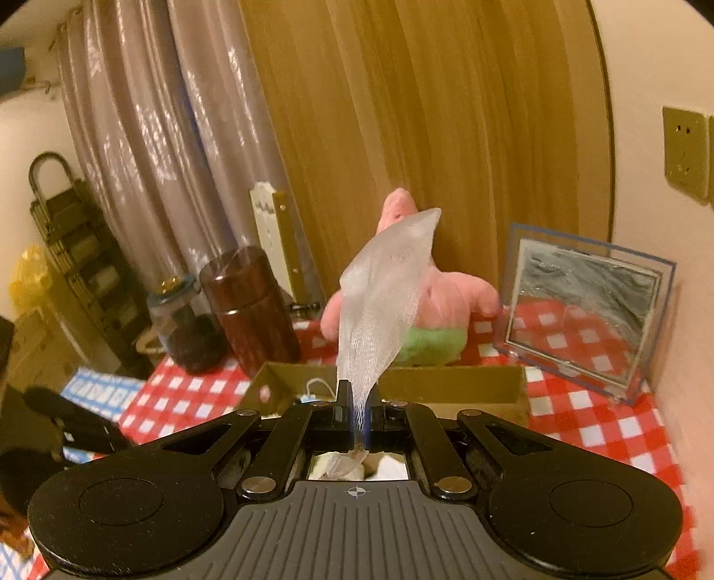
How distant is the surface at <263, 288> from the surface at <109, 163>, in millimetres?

1859 millimetres.

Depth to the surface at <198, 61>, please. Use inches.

42.4 inches.

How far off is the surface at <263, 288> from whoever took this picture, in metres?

0.467 metres.

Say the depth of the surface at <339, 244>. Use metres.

0.536 metres.

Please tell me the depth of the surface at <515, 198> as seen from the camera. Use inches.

16.9 inches.

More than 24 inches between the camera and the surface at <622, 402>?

No.

